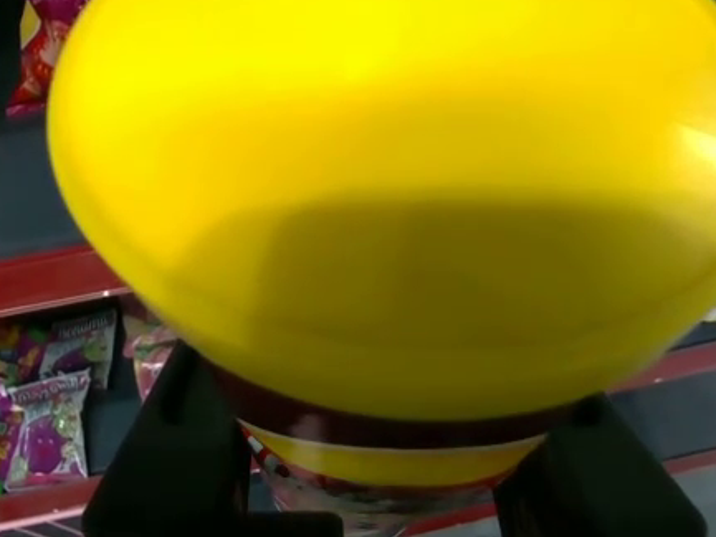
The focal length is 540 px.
[request] Tell me how far into the scene the point at (677, 364) sits, measured from the camera. Give it in millimeters. Roughly is fine.
[reply] ~752 mm
[request] What distance is the point at (76, 445) from the camera at (millimeters)? Roughly is fine.
[reply] ~651 mm
[request] Taking depth into account, what's the distance between the point at (12, 248) and the point at (76, 445) (millimeters)? Roughly is fine.
[reply] ~414 mm
[request] does the camera sit more than 1400 mm from the point at (2, 498)
(yes/no)
[reply] no
[request] Checking: how far is the point at (12, 248) from my camera right now (millimeters)? Roughly is fine.
[reply] ~340 mm
